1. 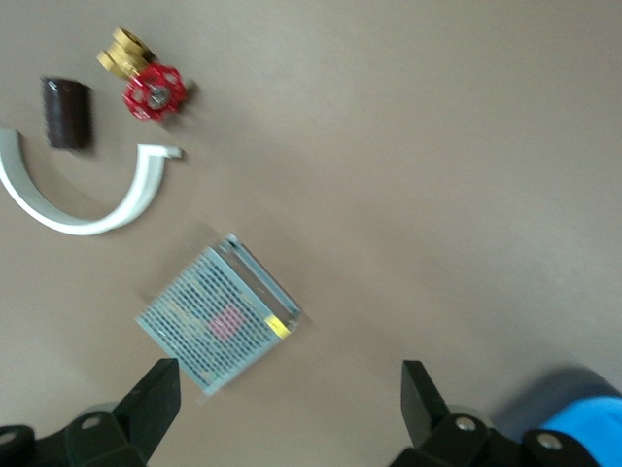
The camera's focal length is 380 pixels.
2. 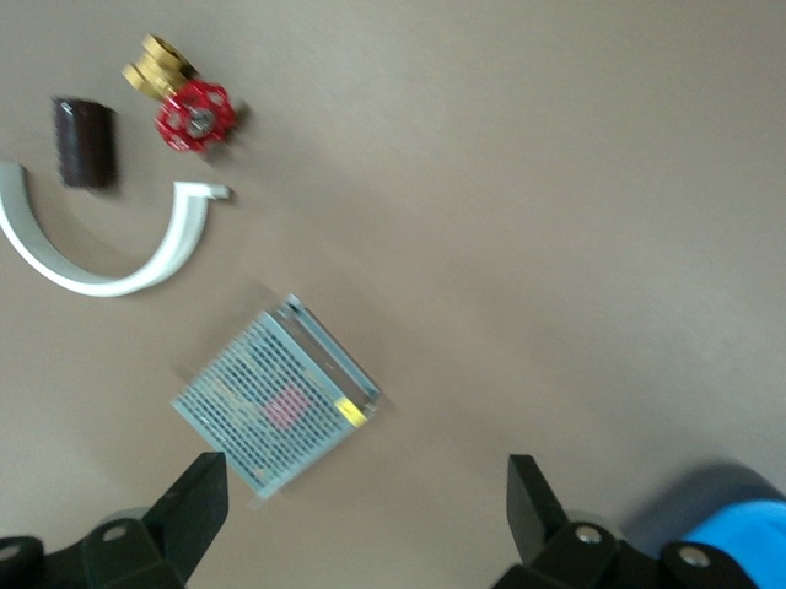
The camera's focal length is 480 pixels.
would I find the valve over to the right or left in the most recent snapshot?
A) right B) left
B)
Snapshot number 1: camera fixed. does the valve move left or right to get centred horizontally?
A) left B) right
B)
